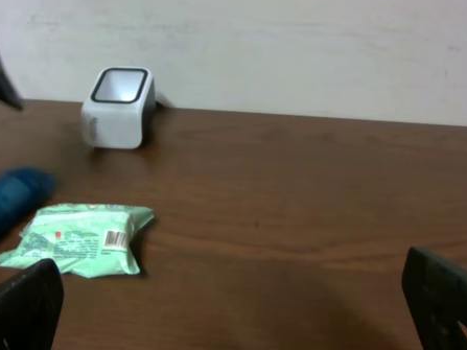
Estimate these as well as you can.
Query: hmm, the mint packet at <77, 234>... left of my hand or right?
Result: left
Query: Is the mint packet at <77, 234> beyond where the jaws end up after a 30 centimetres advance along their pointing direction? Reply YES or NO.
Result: NO.
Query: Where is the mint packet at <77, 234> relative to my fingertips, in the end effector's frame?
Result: Left: 13.2 centimetres / down: 11.3 centimetres / forward: 17.3 centimetres.
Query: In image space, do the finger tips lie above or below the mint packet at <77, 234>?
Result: Below.
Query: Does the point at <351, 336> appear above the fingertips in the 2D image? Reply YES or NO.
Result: NO.
